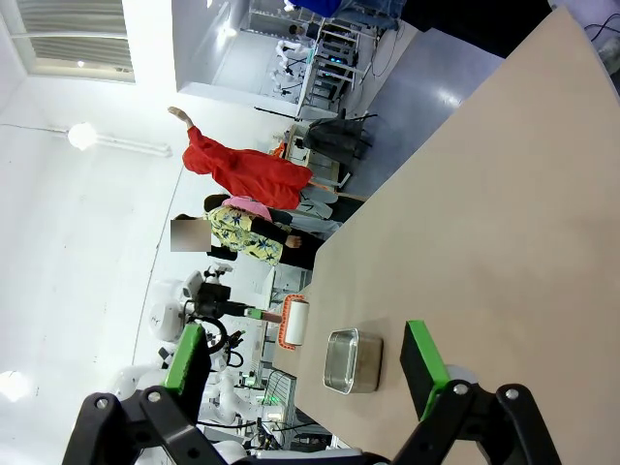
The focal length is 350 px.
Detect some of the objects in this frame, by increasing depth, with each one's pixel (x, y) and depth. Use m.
1. metal container: [343, 362], 0.759 m
2. black chair: [339, 139], 3.844 m
3. round white lamp: [227, 31], 4.030 m

